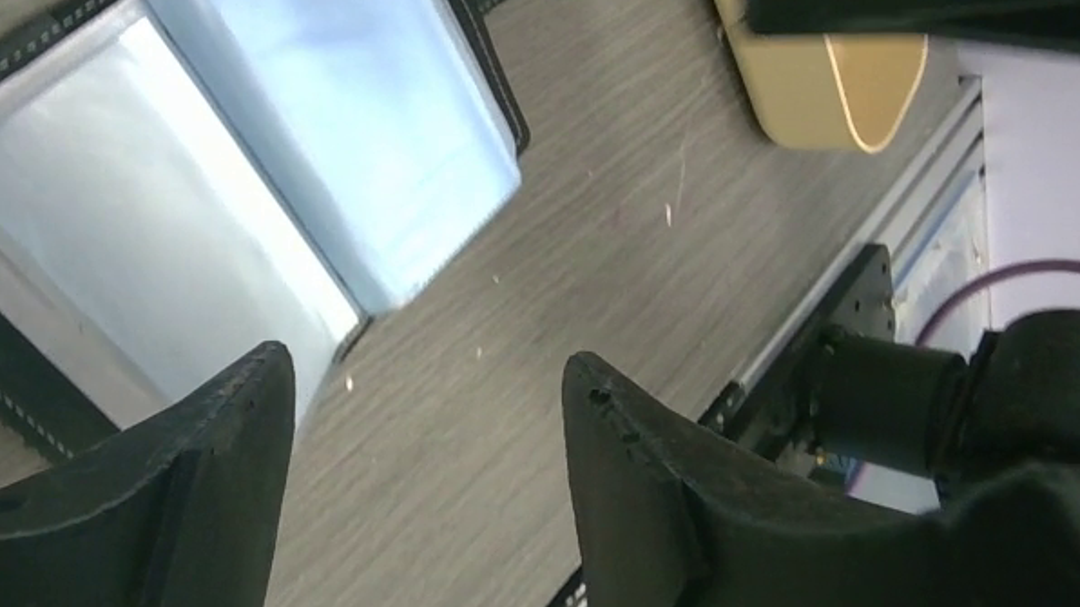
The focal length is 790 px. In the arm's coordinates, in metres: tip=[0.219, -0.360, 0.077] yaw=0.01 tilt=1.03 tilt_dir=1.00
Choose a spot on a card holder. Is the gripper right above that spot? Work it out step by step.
Card holder: at (196, 176)
Going straight down, the gripper lands at: (285, 335)
Offset right in the image ≈ -0.023 m
Offset up in the image ≈ 0.036 m
Image right, in the arm's axes = (cos(yaw), sin(yaw)) = (cos(0.01), sin(0.01)) = (1.000, 0.010)
Image up, in the arm's axes = (-sin(yaw), cos(yaw)) = (-0.010, 1.000)
Move = offset right × image right + offset up × image up = -0.023 × (1.000, 0.010) + 0.036 × (-0.010, 1.000) = (-0.023, 0.036) m
Goal = tip + move = (0.219, -0.360) + (-0.023, 0.036) = (0.196, -0.324) m
Length of the move = √((-0.023)² + 0.036²) = 0.043 m
Lined up (within 0.02 m)? 0.043 ≥ 0.02, so no
